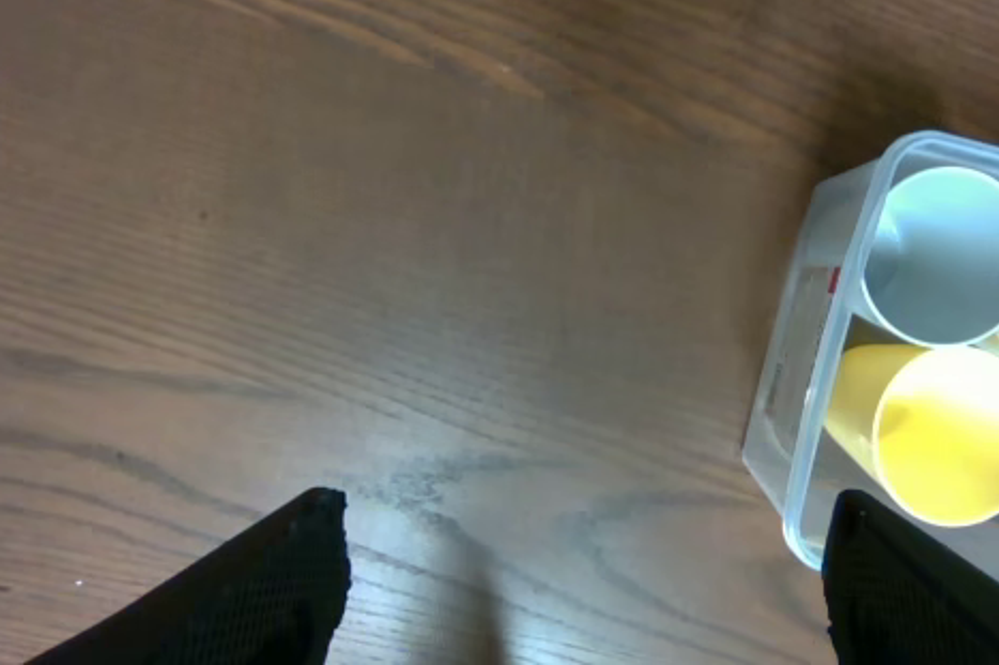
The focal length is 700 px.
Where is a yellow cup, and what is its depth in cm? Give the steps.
Position in the image: (935, 422)
Endpoints: (927, 520), (938, 349)
Apparent size = √((938 - 927)² + (520 - 349)²) = 171 px
True size ≈ 7.3 cm
Distance = focal length × true size / apparent size = 700 × 7.3 / 171 = 29.9 cm
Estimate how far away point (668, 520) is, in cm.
37.7
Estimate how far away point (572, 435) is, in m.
0.370
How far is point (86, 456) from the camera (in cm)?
35.1
